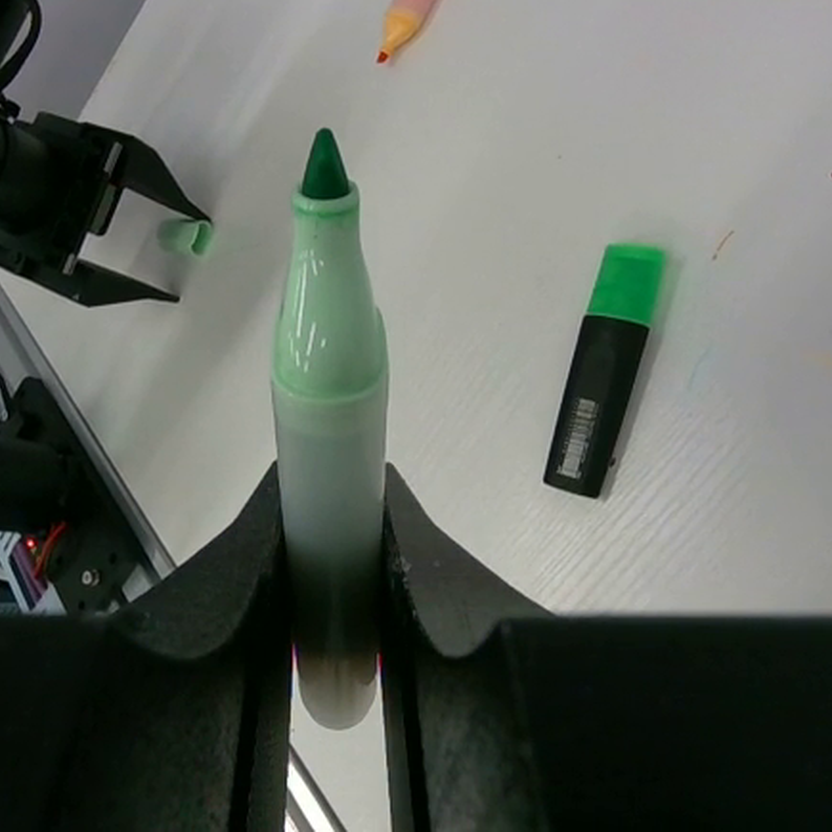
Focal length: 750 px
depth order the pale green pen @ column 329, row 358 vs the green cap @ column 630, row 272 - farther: The green cap
